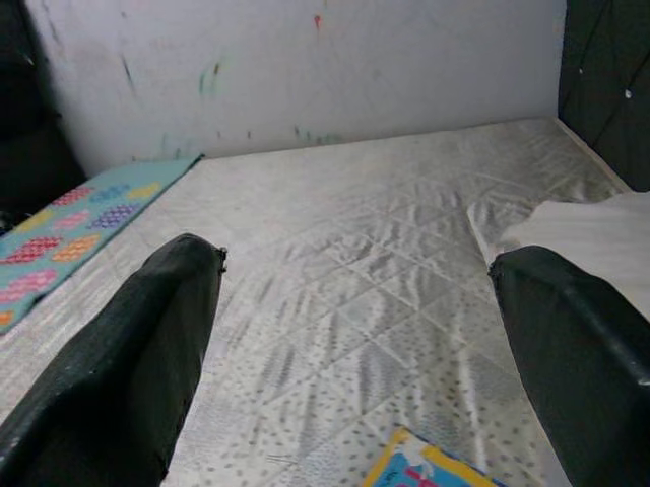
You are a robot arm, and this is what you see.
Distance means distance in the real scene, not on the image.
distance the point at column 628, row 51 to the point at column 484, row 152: 37.0 cm
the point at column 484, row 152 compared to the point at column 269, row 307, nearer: the point at column 269, row 307
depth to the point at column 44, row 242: 120.4 cm
